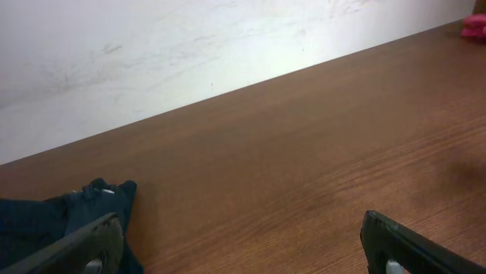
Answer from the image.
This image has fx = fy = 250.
How far is the navy garment at (36, 221) from where the fingertips are?
A) 1360 millimeters
B) 688 millimeters
C) 348 millimeters
D) 2687 millimeters
C
